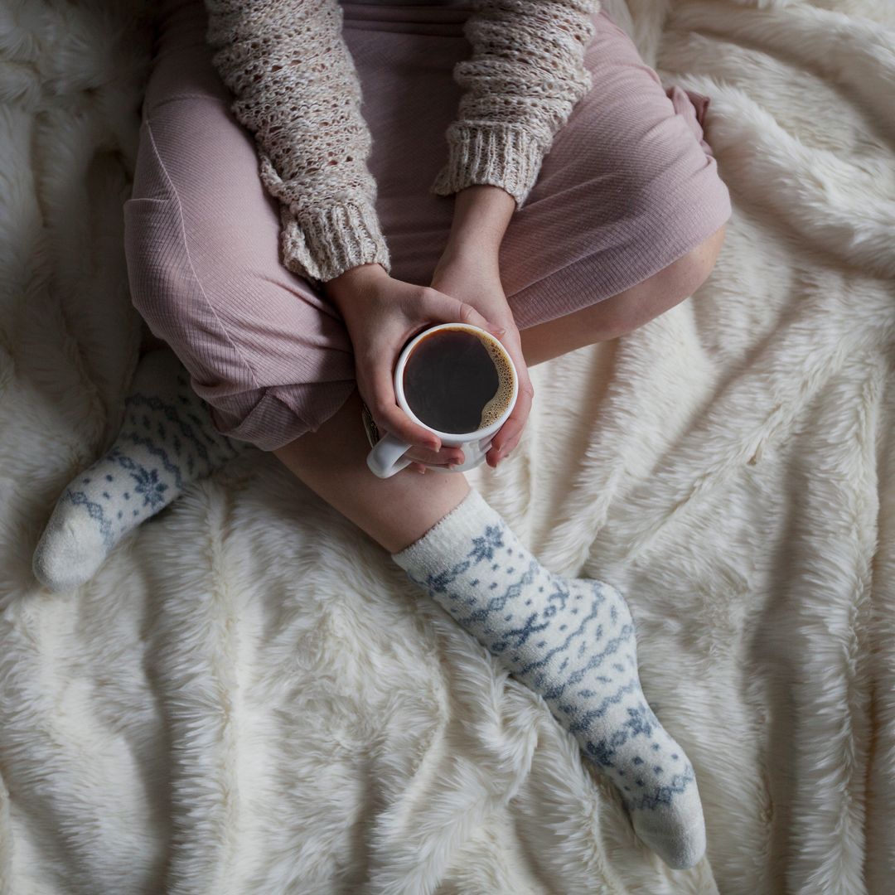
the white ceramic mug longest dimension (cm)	12.0
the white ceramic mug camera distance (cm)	88.0
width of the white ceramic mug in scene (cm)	8.1
